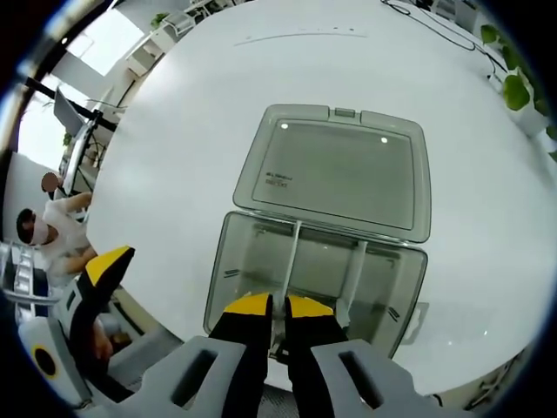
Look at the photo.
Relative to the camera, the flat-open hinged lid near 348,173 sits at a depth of 14.4 cm.
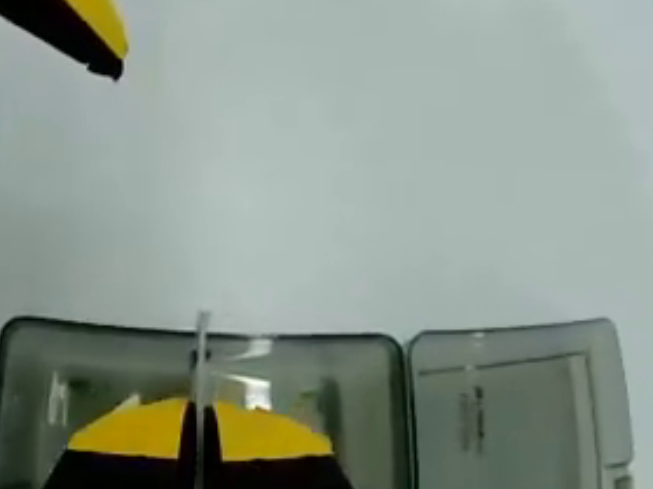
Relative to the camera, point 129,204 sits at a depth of 19.0 cm.
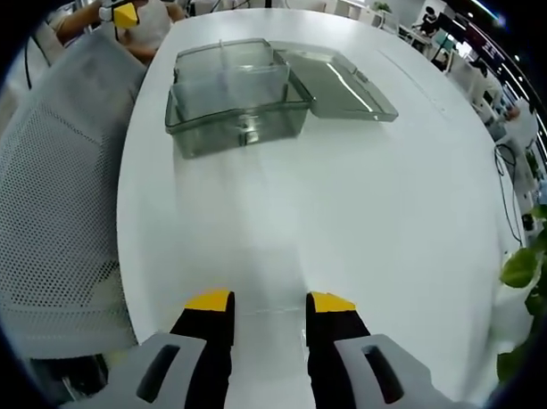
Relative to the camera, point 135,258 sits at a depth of 12.3 cm.
